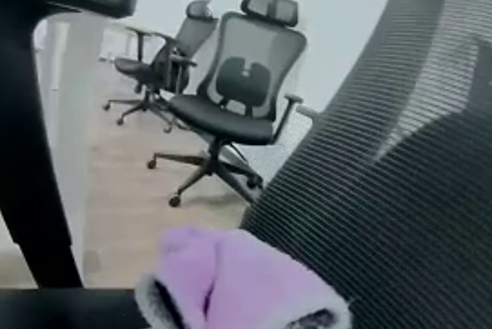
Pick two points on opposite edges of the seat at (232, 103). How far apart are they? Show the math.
True size ≈ 54.8 cm
Endpoints: (199, 87), (284, 128)
Apparent size = √((284 - 199)² + (128 - 87)²) = 94 px
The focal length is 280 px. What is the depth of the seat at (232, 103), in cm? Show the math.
Depth = focal length × true size / apparent size = 280 × 54.8 / 94 = 163.2 cm
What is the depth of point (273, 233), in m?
0.227
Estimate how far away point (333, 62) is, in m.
1.259
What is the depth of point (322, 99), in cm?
133.4
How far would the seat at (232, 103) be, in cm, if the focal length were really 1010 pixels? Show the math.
Depth = focal length × true size / apparent size = 1010 × 54.8 / 94 = 588.8 cm
